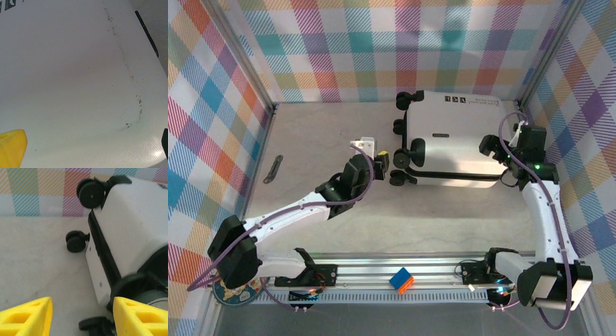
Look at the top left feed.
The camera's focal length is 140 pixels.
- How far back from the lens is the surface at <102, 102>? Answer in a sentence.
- That's 12.4 centimetres.
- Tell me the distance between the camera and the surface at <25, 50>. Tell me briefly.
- About 17.8 centimetres from the camera.
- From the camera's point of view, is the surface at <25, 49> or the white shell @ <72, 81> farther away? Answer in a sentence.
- That would be the surface at <25, 49>.
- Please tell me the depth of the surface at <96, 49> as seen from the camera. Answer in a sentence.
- The surface at <96, 49> sits about 14.2 centimetres away.
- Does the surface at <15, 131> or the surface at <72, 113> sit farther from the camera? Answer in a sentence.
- The surface at <72, 113> is further.
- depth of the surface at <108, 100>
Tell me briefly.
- Somewhere near 12.3 centimetres.
